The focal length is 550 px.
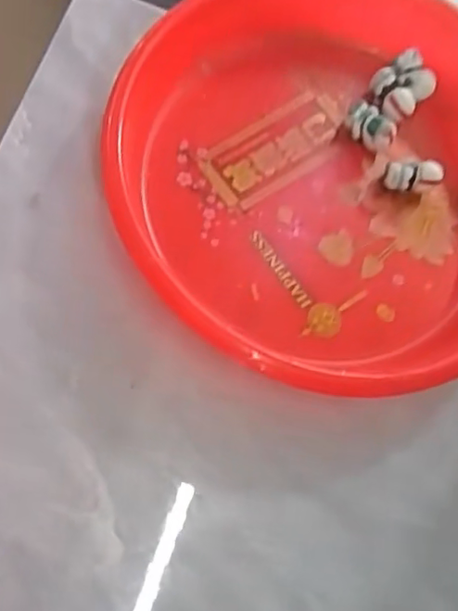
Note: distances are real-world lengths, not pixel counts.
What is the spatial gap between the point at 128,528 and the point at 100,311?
9.4 centimetres

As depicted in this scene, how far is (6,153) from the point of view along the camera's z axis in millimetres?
258

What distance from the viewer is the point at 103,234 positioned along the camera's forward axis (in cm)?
25.3

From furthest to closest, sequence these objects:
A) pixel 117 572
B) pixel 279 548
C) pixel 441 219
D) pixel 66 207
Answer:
1. pixel 441 219
2. pixel 66 207
3. pixel 279 548
4. pixel 117 572

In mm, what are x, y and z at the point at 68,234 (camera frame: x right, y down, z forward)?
(-74, -31, 250)

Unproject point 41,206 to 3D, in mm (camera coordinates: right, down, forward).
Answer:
(-87, -44, 252)

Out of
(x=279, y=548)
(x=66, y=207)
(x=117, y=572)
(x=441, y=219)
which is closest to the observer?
(x=117, y=572)

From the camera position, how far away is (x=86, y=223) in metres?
0.254

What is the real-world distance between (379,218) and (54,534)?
0.206 m

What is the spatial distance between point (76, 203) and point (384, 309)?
0.147 metres

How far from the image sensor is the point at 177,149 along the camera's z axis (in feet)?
0.901

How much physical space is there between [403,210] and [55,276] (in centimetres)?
16.6

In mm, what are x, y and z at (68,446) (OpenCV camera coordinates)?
(-67, 58, 214)

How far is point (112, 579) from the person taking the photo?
199 millimetres

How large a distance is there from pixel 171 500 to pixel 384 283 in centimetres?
13.8

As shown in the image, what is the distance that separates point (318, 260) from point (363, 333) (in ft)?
0.127

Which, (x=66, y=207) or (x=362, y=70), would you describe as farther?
(x=362, y=70)

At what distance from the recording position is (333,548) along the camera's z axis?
227 mm

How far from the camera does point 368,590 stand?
0.225 metres

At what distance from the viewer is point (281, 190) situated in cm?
27.9

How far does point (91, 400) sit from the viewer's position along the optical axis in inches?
8.78

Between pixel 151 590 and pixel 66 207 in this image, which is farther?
pixel 66 207
